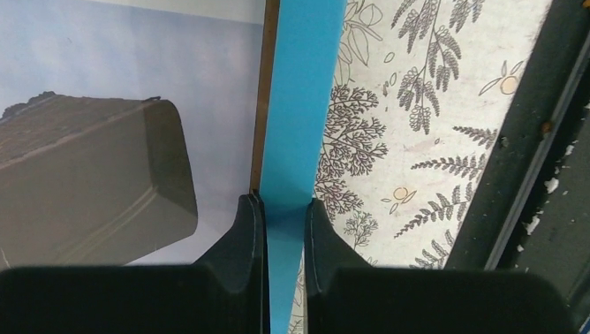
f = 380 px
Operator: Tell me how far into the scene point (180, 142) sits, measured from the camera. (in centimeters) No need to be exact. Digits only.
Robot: 18
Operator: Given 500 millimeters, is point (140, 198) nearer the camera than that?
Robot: Yep.
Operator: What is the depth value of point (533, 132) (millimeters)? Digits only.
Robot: 187
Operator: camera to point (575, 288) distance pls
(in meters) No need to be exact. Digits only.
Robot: 0.22
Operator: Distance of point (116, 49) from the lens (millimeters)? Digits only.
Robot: 158
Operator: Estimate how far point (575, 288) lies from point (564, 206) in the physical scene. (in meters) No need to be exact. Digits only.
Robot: 0.06
